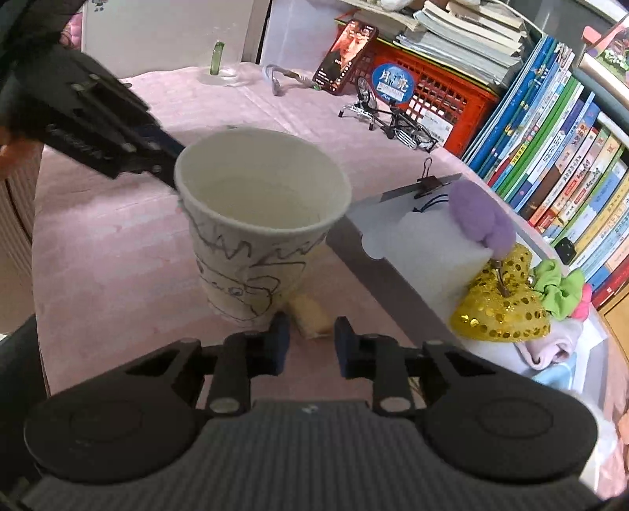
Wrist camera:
Q: Point (x=481, y=43) is how far from the camera?
1. 31cm 2. 91cm 3. 53cm
A: 1
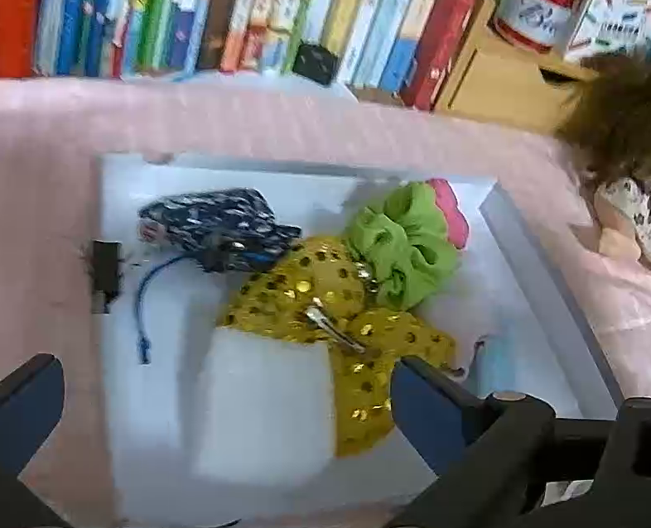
Q: Point (x=50, y=321) is how far from the camera?
1. 46cm 2. 30cm
A: 2
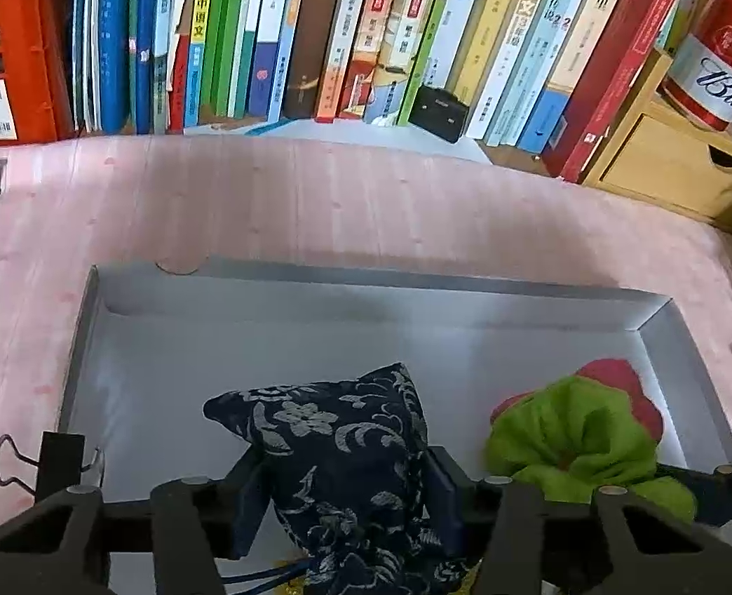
Q: Point (x=636, y=336) is how far from the camera?
1. 59cm 2. 13cm 3. 123cm 4. 28cm
A: 4
